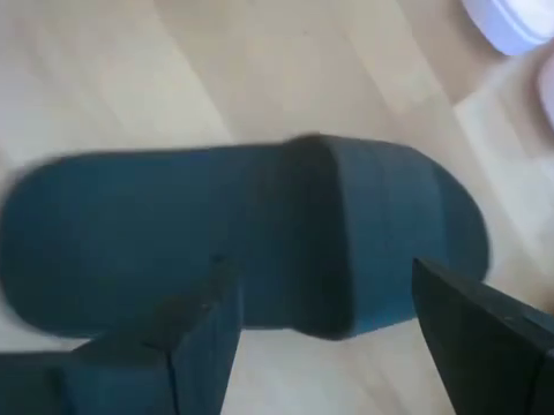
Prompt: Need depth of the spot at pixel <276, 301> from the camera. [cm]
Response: roughly 17.4cm

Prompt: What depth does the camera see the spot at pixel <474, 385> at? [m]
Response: roughly 0.072m

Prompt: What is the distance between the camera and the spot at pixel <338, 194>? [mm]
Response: roughly 154mm

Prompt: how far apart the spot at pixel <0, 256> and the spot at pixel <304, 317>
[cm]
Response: roughly 13.3cm

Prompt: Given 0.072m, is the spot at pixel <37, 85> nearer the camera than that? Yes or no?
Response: no

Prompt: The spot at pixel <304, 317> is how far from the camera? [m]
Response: roughly 0.169m

